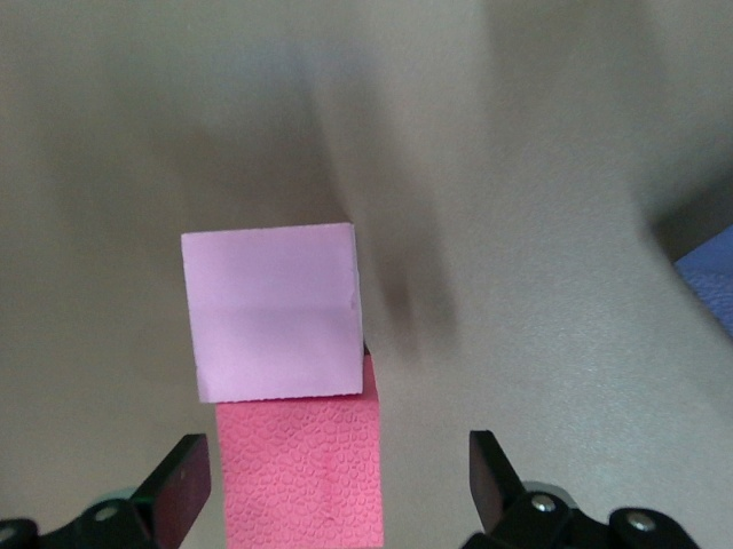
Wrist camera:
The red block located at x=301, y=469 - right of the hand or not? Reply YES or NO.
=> NO.
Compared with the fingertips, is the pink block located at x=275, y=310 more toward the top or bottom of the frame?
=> Top.
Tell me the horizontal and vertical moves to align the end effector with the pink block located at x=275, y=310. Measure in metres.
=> Left by 0.023m, up by 0.048m.
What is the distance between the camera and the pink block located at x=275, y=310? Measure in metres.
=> 0.158m.
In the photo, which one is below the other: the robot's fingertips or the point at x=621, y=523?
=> The point at x=621, y=523.
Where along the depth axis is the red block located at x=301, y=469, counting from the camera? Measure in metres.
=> 0.162m.
